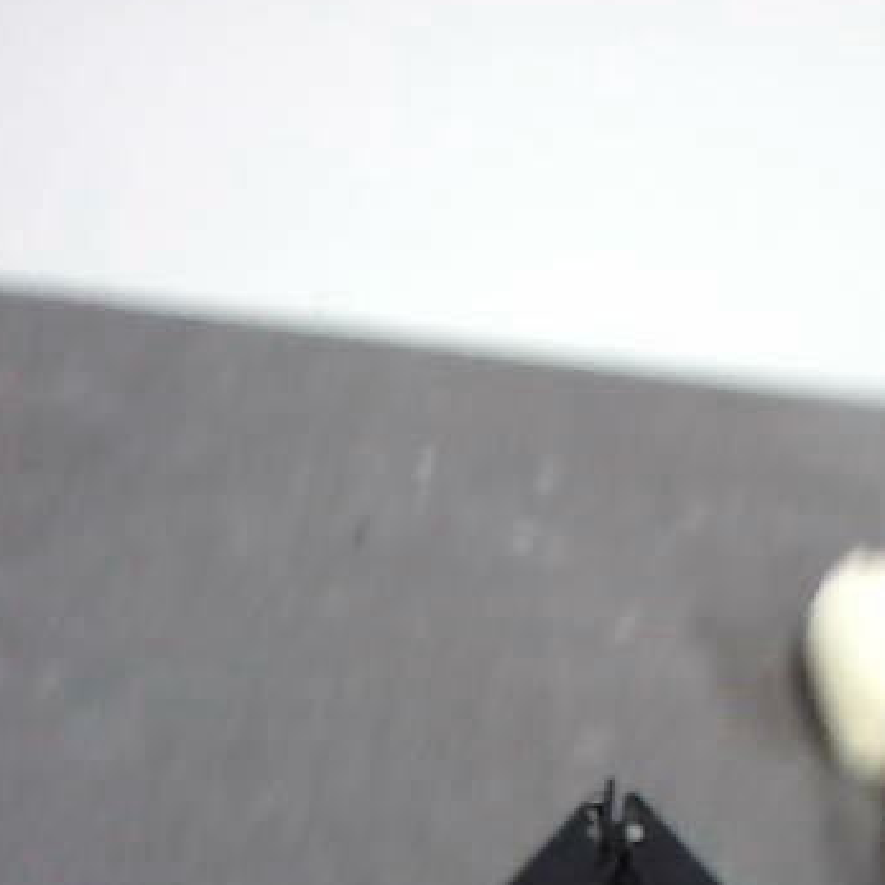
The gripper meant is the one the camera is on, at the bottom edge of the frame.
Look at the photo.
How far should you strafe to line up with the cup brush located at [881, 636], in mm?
Right by 98mm.
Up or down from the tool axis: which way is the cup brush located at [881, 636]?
Down.
